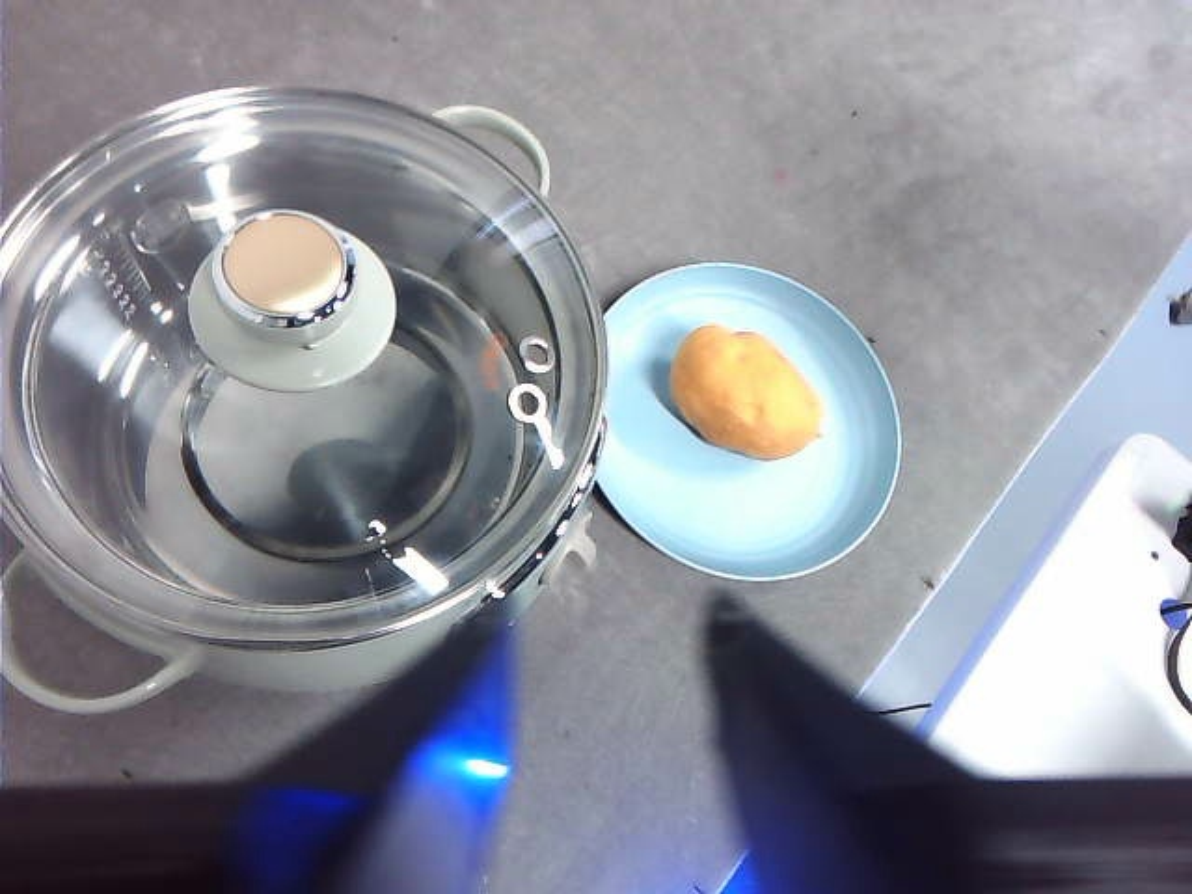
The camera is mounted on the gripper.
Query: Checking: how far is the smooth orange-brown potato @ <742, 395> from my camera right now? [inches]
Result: 18.1 inches
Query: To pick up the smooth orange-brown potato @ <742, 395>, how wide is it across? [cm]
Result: 6.3 centimeters
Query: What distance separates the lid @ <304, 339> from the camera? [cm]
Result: 29.4 centimeters
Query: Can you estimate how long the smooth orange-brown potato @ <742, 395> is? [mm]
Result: 89 millimeters
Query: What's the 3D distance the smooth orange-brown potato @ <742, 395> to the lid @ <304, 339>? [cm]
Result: 24.5 centimeters
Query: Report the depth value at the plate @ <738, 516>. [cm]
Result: 49.1 centimeters
